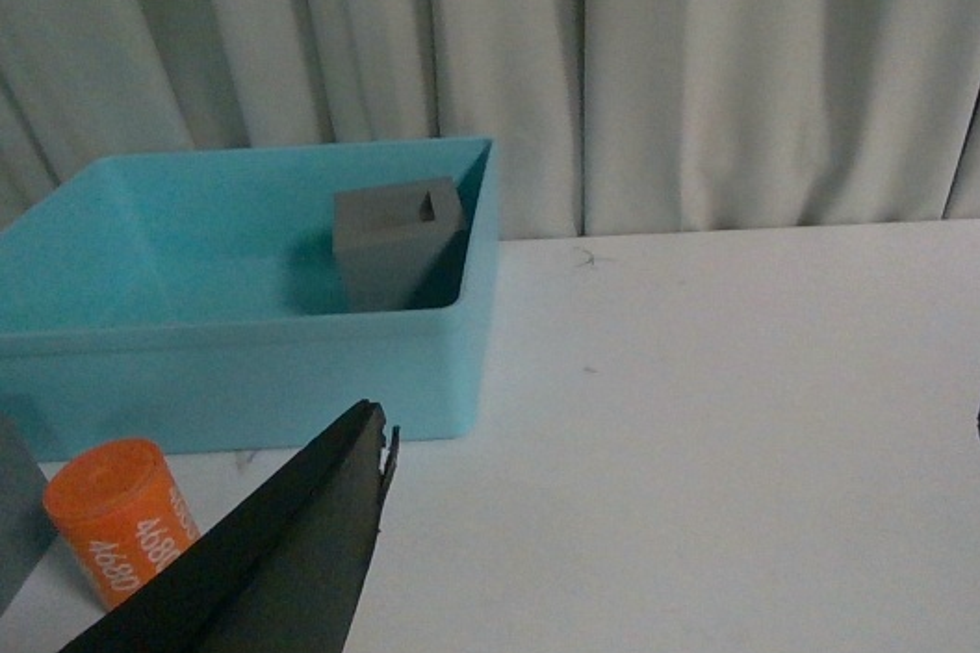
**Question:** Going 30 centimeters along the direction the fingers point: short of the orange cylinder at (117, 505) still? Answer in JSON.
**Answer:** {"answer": false}

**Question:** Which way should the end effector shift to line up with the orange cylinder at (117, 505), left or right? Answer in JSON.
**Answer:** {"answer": "left"}

